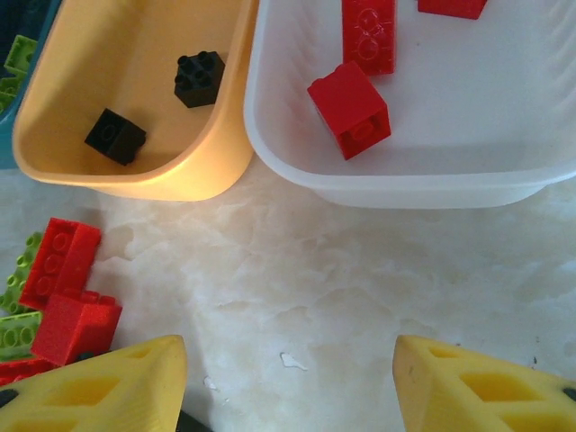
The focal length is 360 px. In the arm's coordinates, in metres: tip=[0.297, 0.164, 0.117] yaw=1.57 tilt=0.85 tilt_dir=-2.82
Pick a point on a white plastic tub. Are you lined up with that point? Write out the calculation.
White plastic tub: at (404, 184)
Spot straight below the gripper: (358, 349)
Error right in the picture ≈ 0.034 m
Error up in the picture ≈ 0.061 m
Picture right, in the arm's axes = (cos(yaw), sin(yaw)) = (cos(1.57), sin(1.57)) = (0.001, 1.000)
Picture up, in the arm's axes = (-sin(yaw), cos(yaw)) = (-1.000, 0.001)
Move = error right · picture right + error up · picture up = 0.034 · (0.001, 1.000) + 0.061 · (-1.000, 0.001) = (-0.061, 0.034) m
New position = tip + move = (0.297, 0.164) + (-0.061, 0.034) = (0.236, 0.198) m
Distance to move = √((-0.061)² + 0.034²) = 0.070 m
Lined up (within 0.02 m)? 0.070 ≥ 0.02, so no
